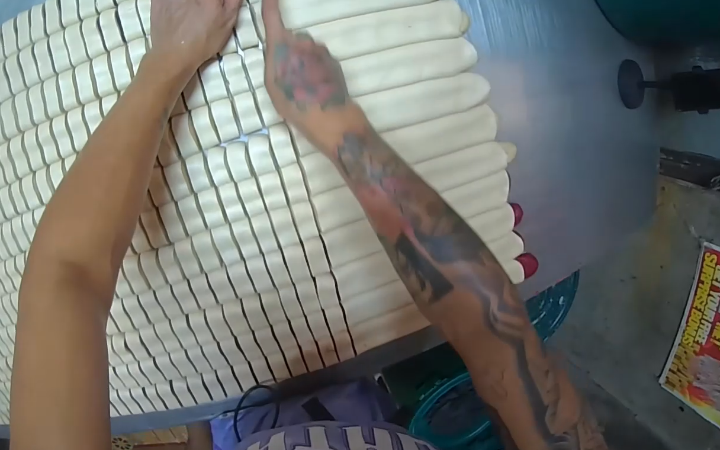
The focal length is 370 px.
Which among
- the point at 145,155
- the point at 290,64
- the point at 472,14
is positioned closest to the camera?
the point at 145,155

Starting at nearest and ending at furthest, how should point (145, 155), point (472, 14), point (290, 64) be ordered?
point (145, 155), point (290, 64), point (472, 14)

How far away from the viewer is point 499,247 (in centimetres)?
57.0

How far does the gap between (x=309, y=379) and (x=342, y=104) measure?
1.431 ft

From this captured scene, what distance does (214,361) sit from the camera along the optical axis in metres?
0.481

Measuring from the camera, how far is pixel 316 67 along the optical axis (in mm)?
335

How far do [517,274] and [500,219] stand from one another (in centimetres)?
12.0

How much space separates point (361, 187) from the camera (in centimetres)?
32.5

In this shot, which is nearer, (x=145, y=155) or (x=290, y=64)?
(x=145, y=155)

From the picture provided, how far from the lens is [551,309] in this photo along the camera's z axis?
114.4 centimetres

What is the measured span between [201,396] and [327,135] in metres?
0.450

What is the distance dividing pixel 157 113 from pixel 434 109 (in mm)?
340

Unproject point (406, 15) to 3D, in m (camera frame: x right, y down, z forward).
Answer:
(0.066, -0.270, 0.416)

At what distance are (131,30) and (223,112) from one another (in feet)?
0.522

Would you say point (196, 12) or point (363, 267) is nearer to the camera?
point (196, 12)

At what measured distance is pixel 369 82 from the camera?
1.466ft

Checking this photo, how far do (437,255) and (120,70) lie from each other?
0.399 metres

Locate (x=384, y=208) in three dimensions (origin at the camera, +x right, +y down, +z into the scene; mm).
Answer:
(21, -14, 319)

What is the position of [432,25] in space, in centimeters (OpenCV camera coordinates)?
(10.3, -26.5, 43.1)

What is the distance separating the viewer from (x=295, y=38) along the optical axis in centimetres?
33.4

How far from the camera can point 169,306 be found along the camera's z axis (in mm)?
437

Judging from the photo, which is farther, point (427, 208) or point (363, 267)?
point (363, 267)

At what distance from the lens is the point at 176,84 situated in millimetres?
304
